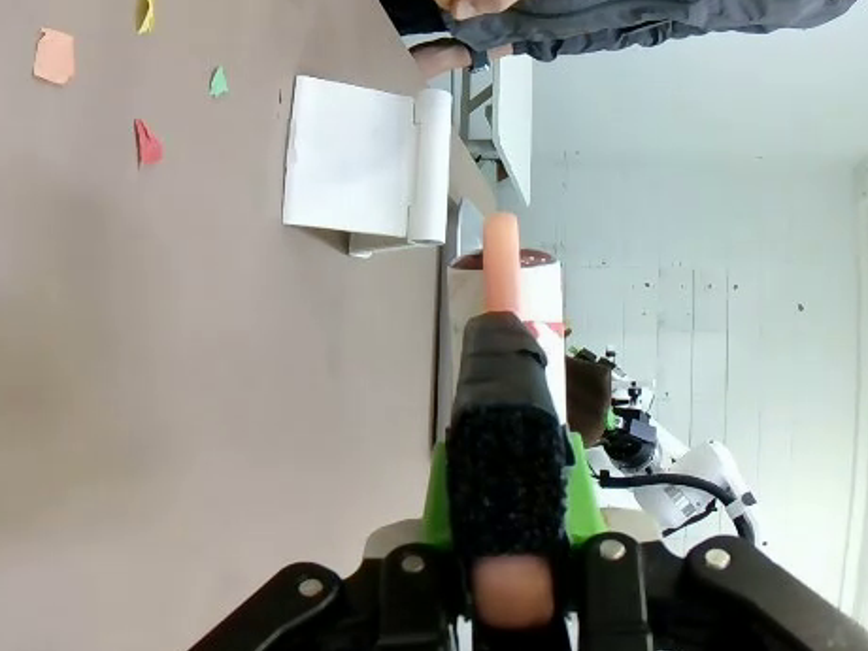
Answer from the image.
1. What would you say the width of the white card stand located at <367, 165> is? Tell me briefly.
To grasp the white card stand located at <367, 165>, the gripper must open about 10.9 cm.
